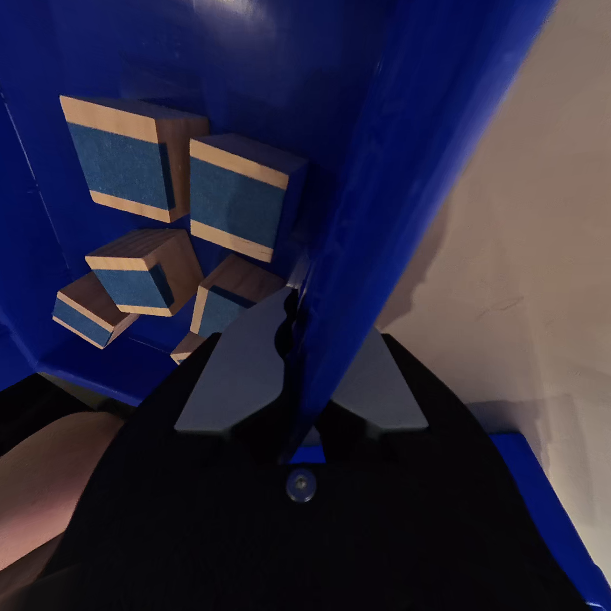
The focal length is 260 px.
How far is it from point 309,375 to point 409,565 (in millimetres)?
41

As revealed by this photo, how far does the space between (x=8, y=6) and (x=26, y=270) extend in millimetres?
137

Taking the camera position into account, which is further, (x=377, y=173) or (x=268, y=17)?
(x=268, y=17)

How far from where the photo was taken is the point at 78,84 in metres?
0.122

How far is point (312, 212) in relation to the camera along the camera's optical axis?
13.2 cm

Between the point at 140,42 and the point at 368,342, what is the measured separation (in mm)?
155

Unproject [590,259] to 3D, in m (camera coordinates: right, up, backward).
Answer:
(0.135, 0.022, -0.122)

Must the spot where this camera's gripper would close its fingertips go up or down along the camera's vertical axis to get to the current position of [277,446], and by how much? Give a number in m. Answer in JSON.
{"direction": "down", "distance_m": 0.051}

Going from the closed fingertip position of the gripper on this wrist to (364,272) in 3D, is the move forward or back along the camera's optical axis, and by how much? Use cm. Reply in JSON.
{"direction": "back", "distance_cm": 9.3}

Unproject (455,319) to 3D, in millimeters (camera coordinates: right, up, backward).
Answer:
(92, -9, -157)

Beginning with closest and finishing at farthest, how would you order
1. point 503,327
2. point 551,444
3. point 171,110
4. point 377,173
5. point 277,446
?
1. point 377,173
2. point 277,446
3. point 171,110
4. point 503,327
5. point 551,444

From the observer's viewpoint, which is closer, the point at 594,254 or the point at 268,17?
the point at 268,17

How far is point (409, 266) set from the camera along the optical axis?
144mm

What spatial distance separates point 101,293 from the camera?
0.567 feet

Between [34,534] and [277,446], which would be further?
[34,534]

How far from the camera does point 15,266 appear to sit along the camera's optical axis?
6.58 inches

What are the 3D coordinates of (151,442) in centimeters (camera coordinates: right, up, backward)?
(-3.7, -3.3, -6.1)

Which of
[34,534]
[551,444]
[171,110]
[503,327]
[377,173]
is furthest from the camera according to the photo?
[34,534]

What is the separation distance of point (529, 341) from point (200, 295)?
0.633 ft

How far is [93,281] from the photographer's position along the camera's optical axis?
174 mm

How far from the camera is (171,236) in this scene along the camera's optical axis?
0.146m

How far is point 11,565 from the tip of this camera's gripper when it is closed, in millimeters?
397

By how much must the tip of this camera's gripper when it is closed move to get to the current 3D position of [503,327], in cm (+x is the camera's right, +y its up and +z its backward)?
(11.9, -1.9, -0.8)

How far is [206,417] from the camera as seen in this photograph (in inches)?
2.63

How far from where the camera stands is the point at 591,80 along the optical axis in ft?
0.294

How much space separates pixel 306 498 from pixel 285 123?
134 millimetres

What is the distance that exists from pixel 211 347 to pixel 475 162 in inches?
5.21
